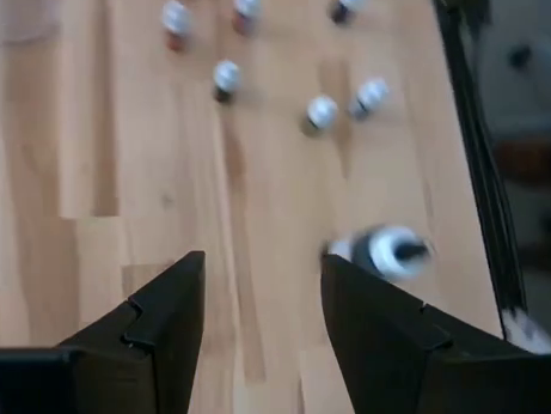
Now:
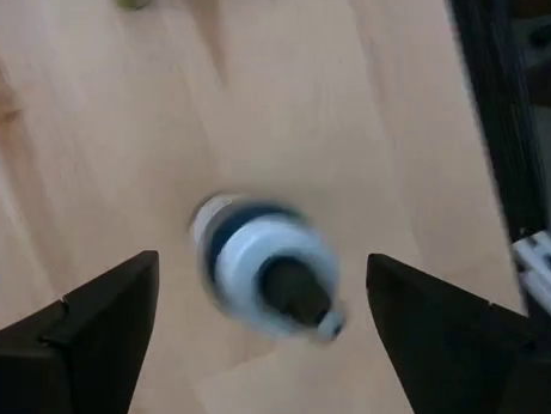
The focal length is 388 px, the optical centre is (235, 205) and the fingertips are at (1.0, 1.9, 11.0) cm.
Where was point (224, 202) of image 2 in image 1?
[337, 241]
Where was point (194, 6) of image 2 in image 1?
[336, 141]
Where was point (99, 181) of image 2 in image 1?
[273, 215]
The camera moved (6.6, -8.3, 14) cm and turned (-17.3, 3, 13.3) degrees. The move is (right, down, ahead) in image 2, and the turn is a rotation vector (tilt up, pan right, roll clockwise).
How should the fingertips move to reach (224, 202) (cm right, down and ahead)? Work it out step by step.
In image 1: (337, 241)
Lens distortion: small
Corrected for the turn = (337, 241) rotated by (17.3, -3, -13.3) degrees = (310, 101)
Shift in y = 101 - 202 = -101 px
Pixels from centre = 101 - 205 = -104 px
Depth = (focal length · move down - pixels from centre · move ahead) / shift = (388 · (-8.3) - (-104) · 14) / (-101) = (-3220.4 - (-1456)) / (-101) = -1764.4 / (-101) = 17.5 cm
Right of the camera = (x - centre x) · depth / focal length = (224 - 235) · 17.5 / 388 = -0.5 cm
Down from the camera = (y - centre y) · depth / focal length = (202 - 205) · 17.5 / 388 = -0.1 cm
From the fingertips = (right, down, depth) - fingertips = (-0.5, -0.1, 17.5) - (1.0, 1.9, 11.0) = (-1.5, -2.0, 6.5) cm
Would closing now pinch that exact spot? no
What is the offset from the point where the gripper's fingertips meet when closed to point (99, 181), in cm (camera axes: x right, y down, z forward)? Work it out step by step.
In image 1: (273, 215)
Lens distortion: small
Corrected for the turn = (273, 215) rotated by (17.3, -3, -13.3) degrees = (241, 89)
Shift in x = 241 - 99 = 142 px
Pixels from centre = 241 - 235 = 6 px
Depth = (focal length · move right - pixels from centre · move ahead) / shift = (388 · 6.6 - 6 · 14) / 142 = (2560.8 - 84) / 142 = 2476.8 / 142 = 17.4 cm
Right of the camera = (x - centre x) · depth / focal length = (99 - 235) · 17.4 / 388 = -6.1 cm
Down from the camera = (y - centre y) · depth / focal length = (181 - 205) · 17.4 / 388 = -1.1 cm
From the fingertips = (right, down, depth) - fingertips = (-6.1, -1.1, 17.4) - (1.0, 1.9, 11.0) = (-7.1, -3.0, 6.4) cm
Would closing now pinch that exact spot? no
